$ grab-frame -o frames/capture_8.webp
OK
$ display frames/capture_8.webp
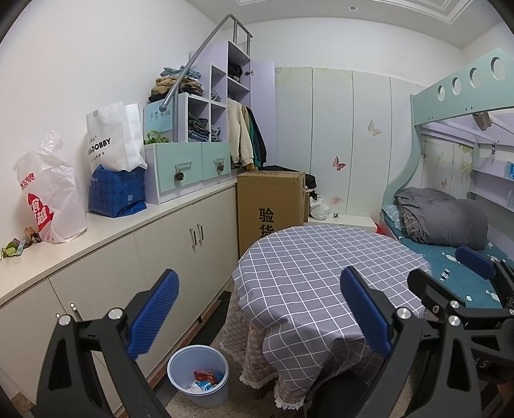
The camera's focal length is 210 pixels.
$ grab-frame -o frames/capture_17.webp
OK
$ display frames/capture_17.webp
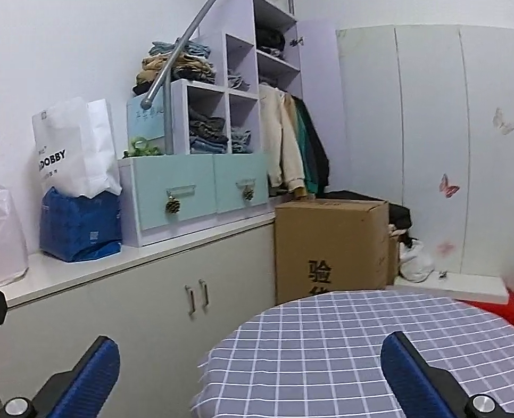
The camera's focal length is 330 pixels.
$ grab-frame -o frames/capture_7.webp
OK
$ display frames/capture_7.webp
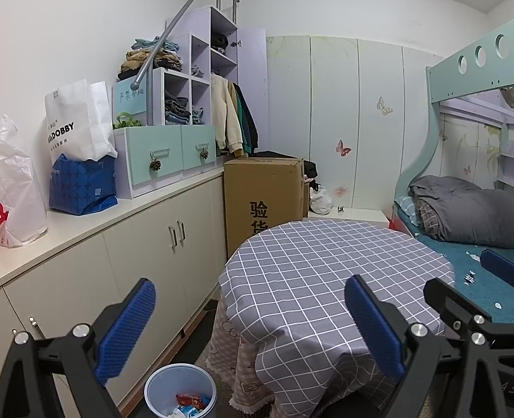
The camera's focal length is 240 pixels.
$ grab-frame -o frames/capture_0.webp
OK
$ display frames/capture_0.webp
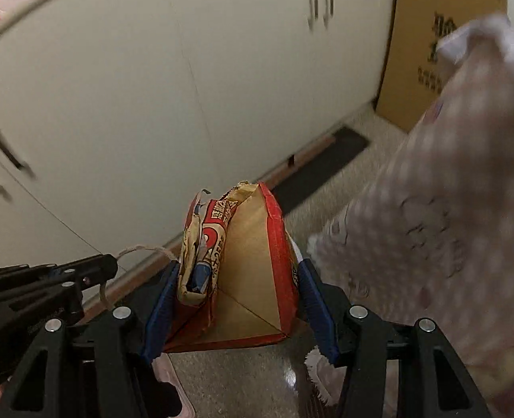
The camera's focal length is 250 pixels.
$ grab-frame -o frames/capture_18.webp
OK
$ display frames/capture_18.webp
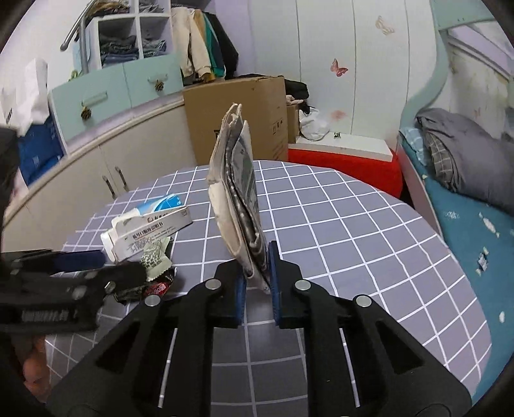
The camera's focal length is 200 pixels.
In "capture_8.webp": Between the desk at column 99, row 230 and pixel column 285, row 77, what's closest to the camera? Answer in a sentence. In the comparison between the desk at column 99, row 230 and pixel column 285, row 77, the closer to the camera is the desk at column 99, row 230.
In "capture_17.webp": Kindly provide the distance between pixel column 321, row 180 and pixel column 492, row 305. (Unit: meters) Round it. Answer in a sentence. Pixel column 321, row 180 and pixel column 492, row 305 sit about 1.1 m from each other.
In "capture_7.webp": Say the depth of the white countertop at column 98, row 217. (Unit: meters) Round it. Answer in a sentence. The white countertop at column 98, row 217 sits 0.7 m from the camera.
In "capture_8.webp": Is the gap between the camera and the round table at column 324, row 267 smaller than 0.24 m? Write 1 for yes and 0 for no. 0
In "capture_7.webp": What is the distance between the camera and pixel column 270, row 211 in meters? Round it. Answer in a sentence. The camera's distance to pixel column 270, row 211 comes out to 1.4 m.
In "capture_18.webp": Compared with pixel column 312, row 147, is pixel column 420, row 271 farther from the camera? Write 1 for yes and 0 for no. 0
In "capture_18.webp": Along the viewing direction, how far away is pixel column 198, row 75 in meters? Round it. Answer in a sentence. The camera sees pixel column 198, row 75 at a depth of 1.0 m.
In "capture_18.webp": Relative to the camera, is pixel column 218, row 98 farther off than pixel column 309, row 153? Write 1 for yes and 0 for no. 0
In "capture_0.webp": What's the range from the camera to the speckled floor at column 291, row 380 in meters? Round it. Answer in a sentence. The camera sees the speckled floor at column 291, row 380 at a depth of 0.5 m.
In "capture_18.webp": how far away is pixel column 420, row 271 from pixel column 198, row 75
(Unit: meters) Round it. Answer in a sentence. The estimated distance from pixel column 420, row 271 to pixel column 198, row 75 is 1.2 m.
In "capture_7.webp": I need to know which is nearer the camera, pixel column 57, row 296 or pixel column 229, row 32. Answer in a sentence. Of pixel column 57, row 296 and pixel column 229, row 32, nearest the camera position is pixel column 57, row 296.
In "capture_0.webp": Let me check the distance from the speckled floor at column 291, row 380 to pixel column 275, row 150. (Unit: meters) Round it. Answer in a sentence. The real-world distance between the speckled floor at column 291, row 380 and pixel column 275, row 150 is approximately 0.7 m.
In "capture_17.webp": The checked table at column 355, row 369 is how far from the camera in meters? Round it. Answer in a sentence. The distance from the camera to the checked table at column 355, row 369 is 0.4 m.
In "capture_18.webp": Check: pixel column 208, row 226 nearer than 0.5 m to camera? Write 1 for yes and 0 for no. 1
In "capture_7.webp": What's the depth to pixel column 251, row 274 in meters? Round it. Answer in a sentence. The range from the camera to pixel column 251, row 274 is 0.5 m.
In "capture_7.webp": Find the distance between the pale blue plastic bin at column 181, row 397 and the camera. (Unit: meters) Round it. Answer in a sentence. In camera coordinates, the pale blue plastic bin at column 181, row 397 has a depth of 0.7 m.
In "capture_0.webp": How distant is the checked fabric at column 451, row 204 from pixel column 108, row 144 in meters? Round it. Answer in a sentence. As the crow flies, pixel column 108, row 144 to the checked fabric at column 451, row 204 is 0.5 m.
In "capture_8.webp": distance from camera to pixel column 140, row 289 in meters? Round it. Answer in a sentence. The depth of pixel column 140, row 289 is 0.7 m.
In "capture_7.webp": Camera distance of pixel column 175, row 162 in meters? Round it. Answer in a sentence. Pixel column 175, row 162 sits 1.1 m from the camera.
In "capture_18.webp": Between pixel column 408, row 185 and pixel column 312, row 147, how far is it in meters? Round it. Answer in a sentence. A straight line from pixel column 312, row 147 to pixel column 408, row 185 would be 0.7 m long.
